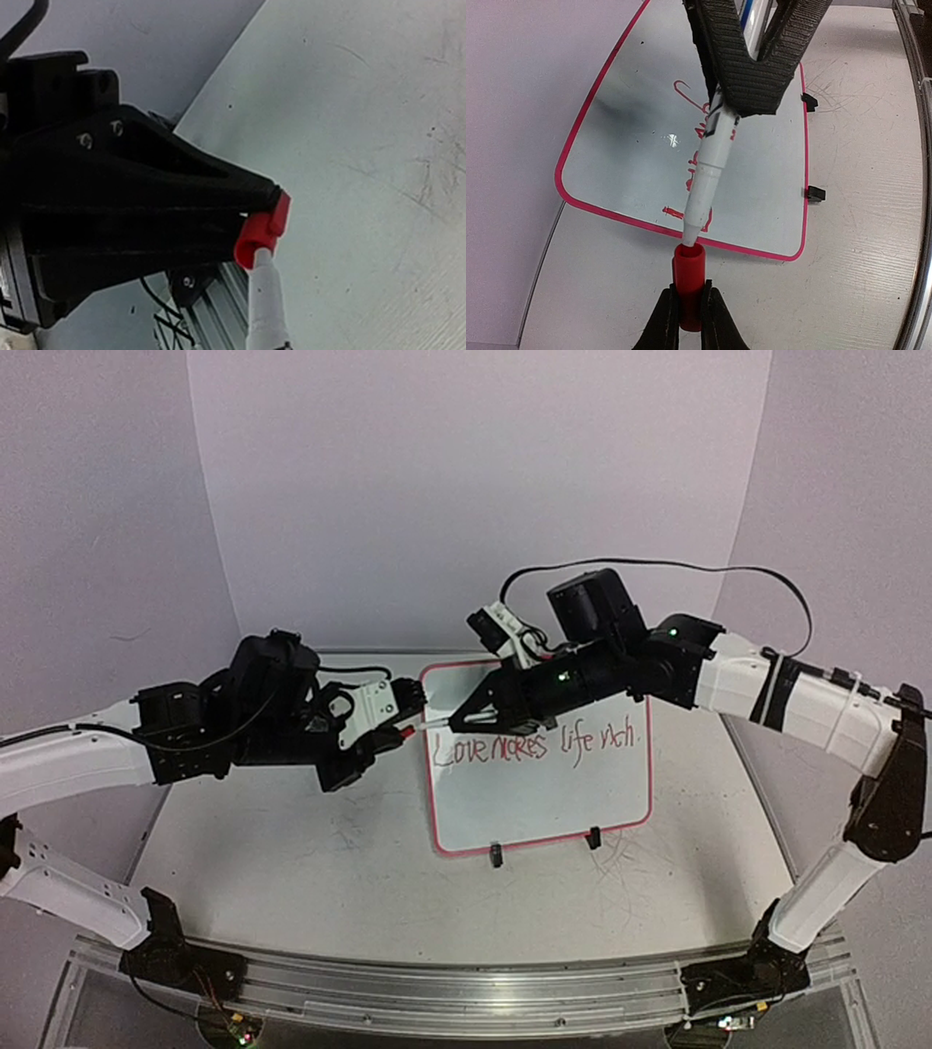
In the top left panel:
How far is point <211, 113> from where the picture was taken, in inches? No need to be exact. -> 26 inches
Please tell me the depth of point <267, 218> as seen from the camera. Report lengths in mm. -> 146 millimeters
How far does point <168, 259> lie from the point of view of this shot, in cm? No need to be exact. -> 15 centimeters
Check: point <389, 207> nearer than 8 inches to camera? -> No
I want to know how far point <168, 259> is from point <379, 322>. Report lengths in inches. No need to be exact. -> 11 inches
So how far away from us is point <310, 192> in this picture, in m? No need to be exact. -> 0.48 meters
